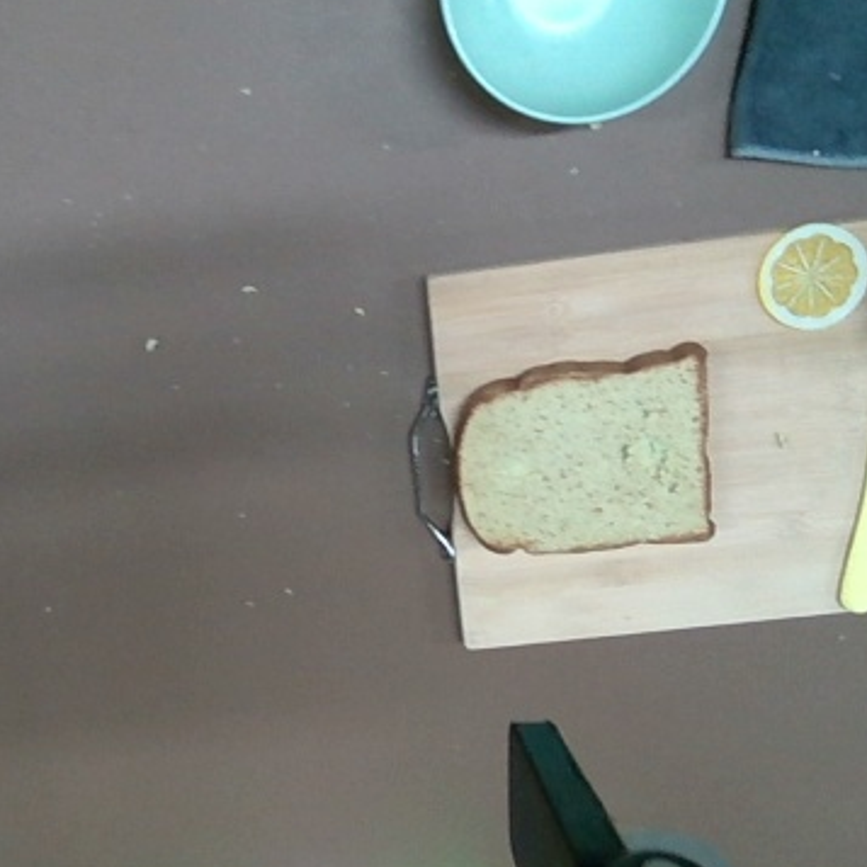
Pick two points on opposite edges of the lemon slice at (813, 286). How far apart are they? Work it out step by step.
Physical size ≈ 5.7 cm
Opposite edges: (813, 224), (813, 329)
Size in the image = 329 − 224 = 105 px
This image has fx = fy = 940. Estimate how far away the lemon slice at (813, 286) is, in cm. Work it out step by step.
Depth = focal length × physical size ÷ size in the image = 940 × 5.7 ÷ 105 = 51.0 cm
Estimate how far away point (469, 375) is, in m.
0.54
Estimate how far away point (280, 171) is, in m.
0.52
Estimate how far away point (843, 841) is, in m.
0.62
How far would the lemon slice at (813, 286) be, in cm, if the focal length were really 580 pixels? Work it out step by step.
Depth = focal length × physical size ÷ size in the image = 580 × 5.7 ÷ 105 = 31.5 cm
